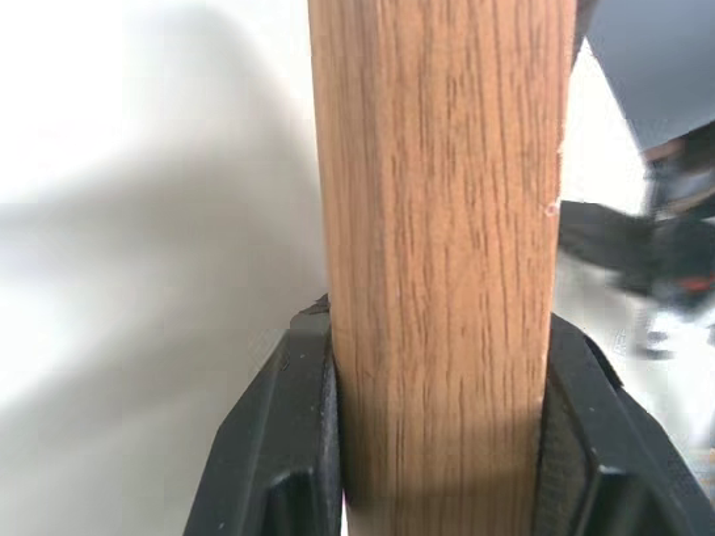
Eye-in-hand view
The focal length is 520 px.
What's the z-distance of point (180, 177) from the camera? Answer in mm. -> 166 mm
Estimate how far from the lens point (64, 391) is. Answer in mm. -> 126 mm
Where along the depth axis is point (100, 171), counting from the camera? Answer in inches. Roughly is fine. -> 6 in
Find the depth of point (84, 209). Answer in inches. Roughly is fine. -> 6 in
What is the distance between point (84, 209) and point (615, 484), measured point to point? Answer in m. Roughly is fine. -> 0.14 m
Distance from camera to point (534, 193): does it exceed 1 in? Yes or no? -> yes
